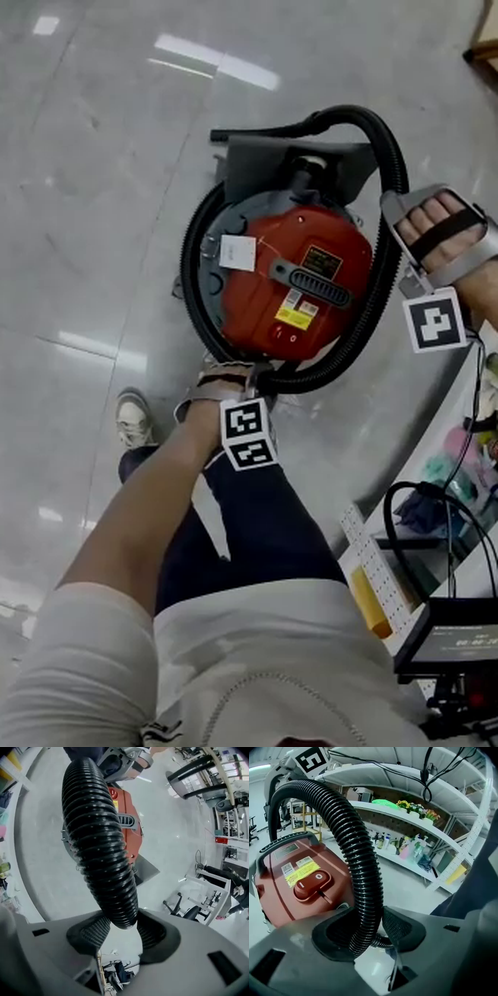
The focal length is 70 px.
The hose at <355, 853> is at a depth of 6.8 centimeters.
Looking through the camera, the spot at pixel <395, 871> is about 91.6 centimeters away.
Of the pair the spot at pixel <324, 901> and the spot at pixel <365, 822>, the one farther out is the spot at pixel <365, 822>.
